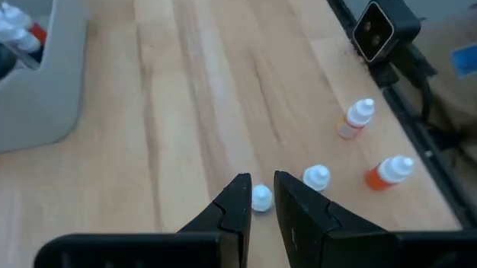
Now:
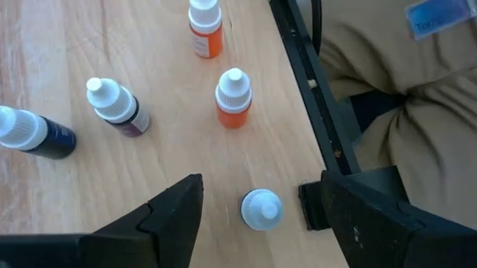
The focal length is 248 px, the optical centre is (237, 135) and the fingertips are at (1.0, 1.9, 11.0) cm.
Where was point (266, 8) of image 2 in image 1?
[381, 100]
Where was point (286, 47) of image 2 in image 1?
[403, 126]
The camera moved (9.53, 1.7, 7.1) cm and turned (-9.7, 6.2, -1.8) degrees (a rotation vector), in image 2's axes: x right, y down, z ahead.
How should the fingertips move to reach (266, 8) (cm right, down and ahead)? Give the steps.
Same point in image 1: (381, 100)
Lens distortion: small
Without the rotation = (381, 100) rotated by (9.7, -6.2, 1.8) degrees = (353, 63)
Disparity in x = 353 - 266 = 87 px
Pixels from centre = 353 - 237 = 116 px
Depth = (focal length * move right - pixels from centre * move ahead) / disparity = (248 * 9.53 - 116 * 7.1) / 87 = (2363.44 - 823.6) / 87 = 1539.84 / 87 = 17.7 cm
Right of the camera = (x - centre x) * depth / focal length = (266 - 237) * 17.7 / 248 = 2.1 cm
Down from the camera = (y - centre y) * depth / focal length = (8 - 135) * 17.7 / 248 = -9.1 cm
Offset = (right, down, depth) - fingertips = (2.1, -9.1, 17.7) - (1.0, 1.9, 11.0) = (1.1, -11.0, 6.7) cm
Would the fingertips close on that exact spot? no
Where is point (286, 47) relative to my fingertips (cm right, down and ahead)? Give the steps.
Same point in image 1: (403, 126)
Lens distortion: small
Without the rotation = (403, 126) rotated by (9.7, -6.2, 1.8) degrees = (370, 90)
Disparity in x = 370 - 286 = 84 px
Pixels from centre = 370 - 237 = 133 px
Depth = (focal length * move right - pixels from centre * move ahead) / disparity = (248 * 9.53 - 133 * 7.1) / 84 = (2363.44 - 944.3) / 84 = 1419.14 / 84 = 16.9 cm
Right of the camera = (x - centre x) * depth / focal length = (286 - 237) * 16.9 / 248 = 3.3 cm
Down from the camera = (y - centre y) * depth / focal length = (47 - 135) * 16.9 / 248 = -6.0 cm
Offset = (right, down, depth) - fingertips = (3.3, -6.0, 16.9) - (1.0, 1.9, 11.0) = (2.3, -7.9, 5.9) cm
Would the fingertips close on that exact spot? no
